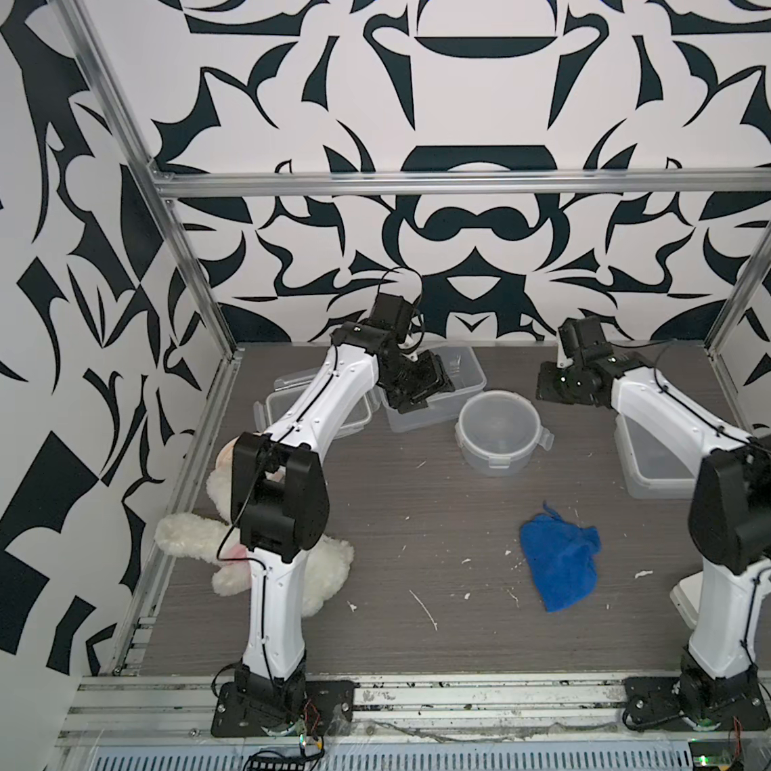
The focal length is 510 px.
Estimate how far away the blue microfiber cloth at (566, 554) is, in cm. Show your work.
Opposite edges: (551, 509), (580, 599)
True span ≈ 16.3 cm
Span in the image = √((580 - 551)² + (599 - 509)²) = 95 px
Distance from the camera = focal length × true span / span in the image = 510 × 16.3 / 95 = 87.5 cm
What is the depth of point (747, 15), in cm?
76.5
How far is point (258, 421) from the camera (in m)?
1.056
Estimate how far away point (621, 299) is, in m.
1.184
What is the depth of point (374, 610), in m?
0.850
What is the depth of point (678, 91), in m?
0.844
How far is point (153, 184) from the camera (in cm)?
92.9
